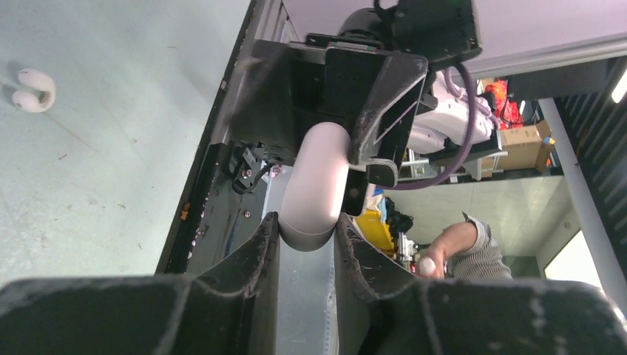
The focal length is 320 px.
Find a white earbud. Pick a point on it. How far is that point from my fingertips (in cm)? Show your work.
Where the fingertips would meet: pixel (310, 216), depth ~ 14.9 cm
White earbud: pixel (33, 79), depth ~ 20.3 cm
Ahead = object depth - fingertip depth = 20.3 - 14.9 = 5.4 cm
Right of the fingertips ~ -17.9 cm
Down from the fingertips ~ -8.1 cm
Straight-line distance = sqrt(ahead**2 + right**2 + down**2) = sqrt(5.4**2 + (-17.9)**2 + (-8.1)**2) = 20.4 cm
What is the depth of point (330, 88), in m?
0.207
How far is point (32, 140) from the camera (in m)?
0.207
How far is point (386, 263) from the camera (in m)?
0.089
